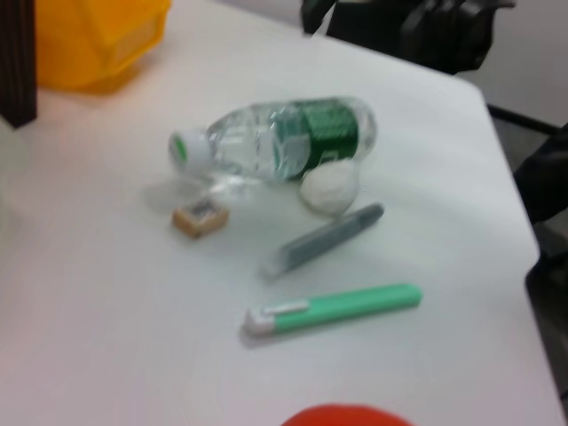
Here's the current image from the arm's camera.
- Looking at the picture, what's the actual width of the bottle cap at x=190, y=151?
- approximately 0.027 meters
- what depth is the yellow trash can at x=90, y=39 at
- approximately 0.417 meters
